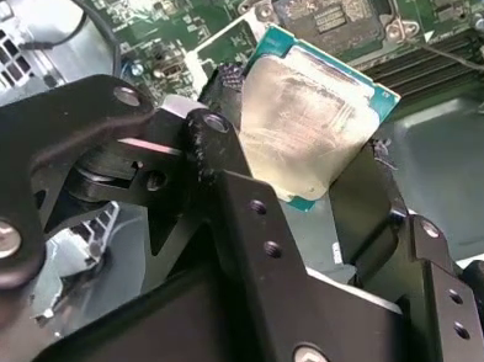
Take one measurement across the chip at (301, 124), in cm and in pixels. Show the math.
Real size ≈ 4.0 cm
Edge pixels: (241, 89), (353, 154)
Apparent size = √((353 - 241)² + (154 - 89)²) = 129 px
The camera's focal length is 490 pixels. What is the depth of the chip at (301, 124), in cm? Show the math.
Distance from the camera = focal length × real size / apparent size = 490 × 4.0 / 129 = 15.2 cm
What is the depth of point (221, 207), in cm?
8.4
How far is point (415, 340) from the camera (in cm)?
8.4
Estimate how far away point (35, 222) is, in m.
0.066
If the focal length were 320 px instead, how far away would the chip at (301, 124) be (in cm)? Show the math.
Distance from the camera = focal length × real size / apparent size = 320 × 4.0 / 129 = 9.9 cm
